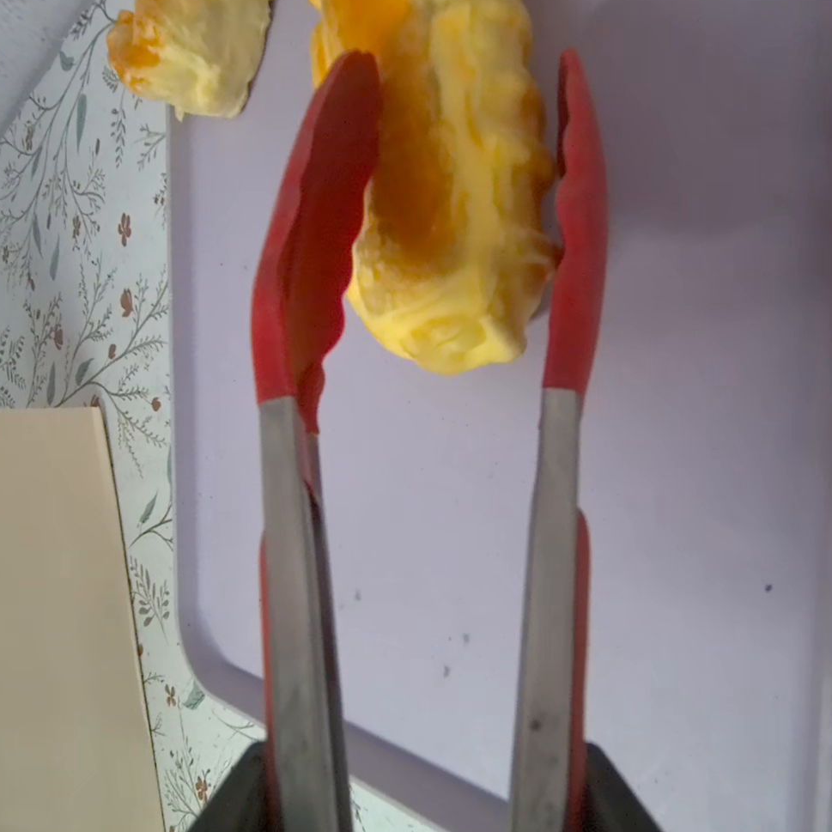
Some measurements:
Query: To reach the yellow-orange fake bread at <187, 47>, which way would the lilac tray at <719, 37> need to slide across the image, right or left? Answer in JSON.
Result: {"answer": "left"}
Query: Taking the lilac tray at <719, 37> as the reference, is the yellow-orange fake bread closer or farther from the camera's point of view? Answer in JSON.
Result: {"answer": "farther"}
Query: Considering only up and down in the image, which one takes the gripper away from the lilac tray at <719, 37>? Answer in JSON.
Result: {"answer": "down"}
